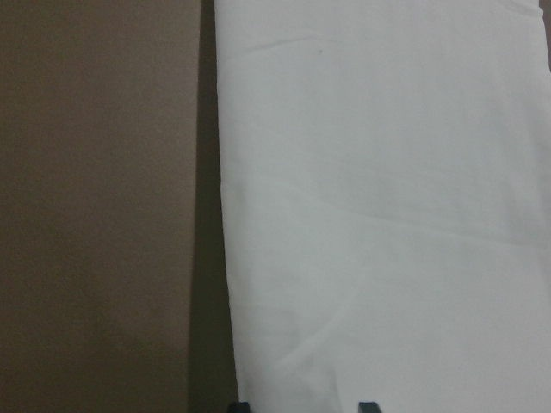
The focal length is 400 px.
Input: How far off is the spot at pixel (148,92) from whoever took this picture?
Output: 0.168 metres
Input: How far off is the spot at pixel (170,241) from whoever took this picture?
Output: 0.158 metres
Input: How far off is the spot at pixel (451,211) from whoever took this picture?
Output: 0.251 metres
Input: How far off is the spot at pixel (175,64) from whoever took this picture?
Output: 0.178 metres
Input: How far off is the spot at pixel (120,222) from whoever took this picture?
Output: 0.150 metres
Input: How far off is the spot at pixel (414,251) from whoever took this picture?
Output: 0.226 metres
